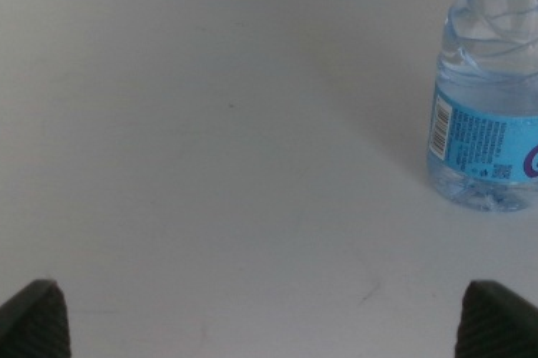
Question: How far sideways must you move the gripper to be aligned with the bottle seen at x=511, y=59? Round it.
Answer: 12 centimeters right

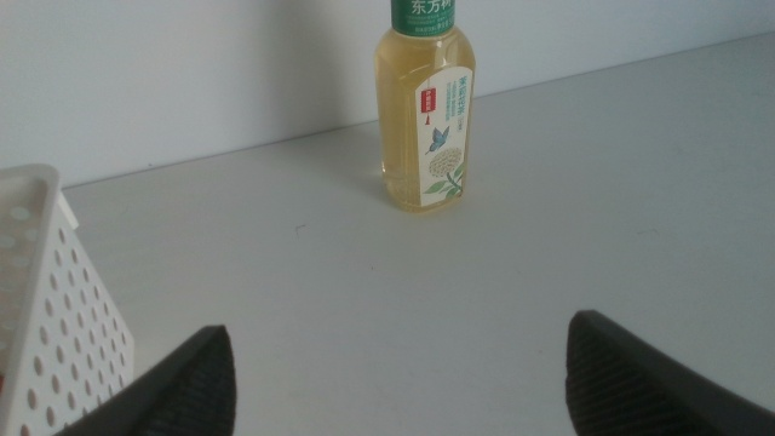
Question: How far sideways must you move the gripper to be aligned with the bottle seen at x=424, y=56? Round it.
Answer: 2 centimeters right

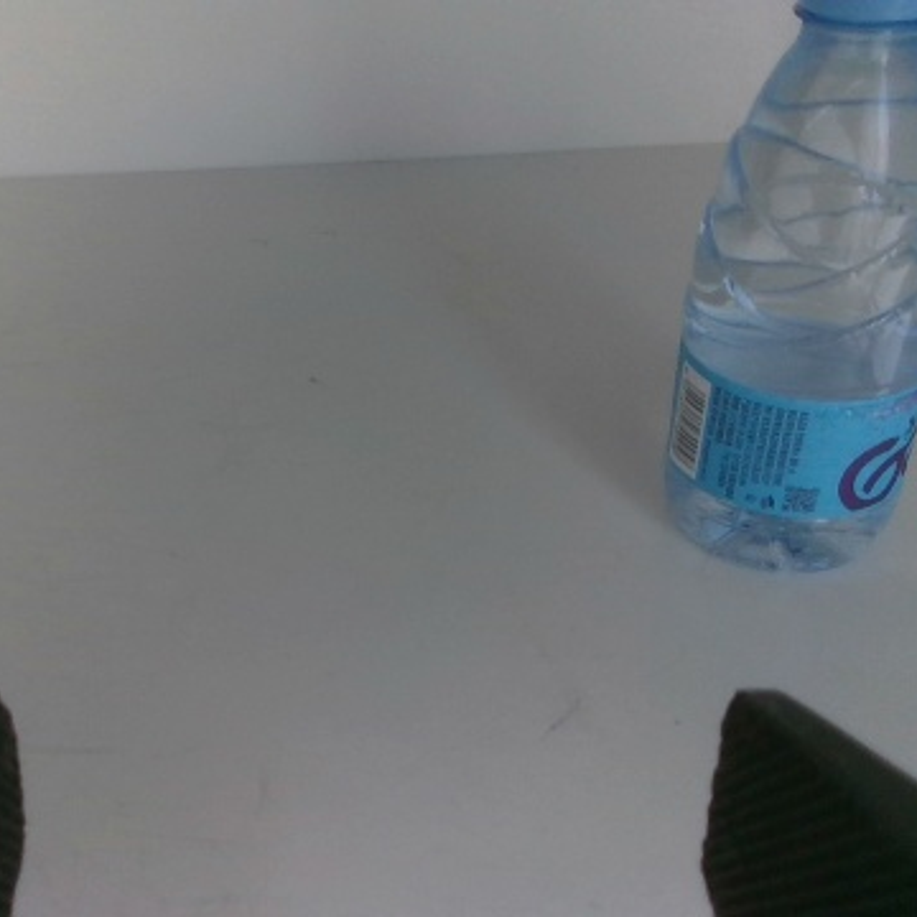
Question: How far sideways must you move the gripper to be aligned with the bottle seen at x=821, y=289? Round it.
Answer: 12 centimeters right

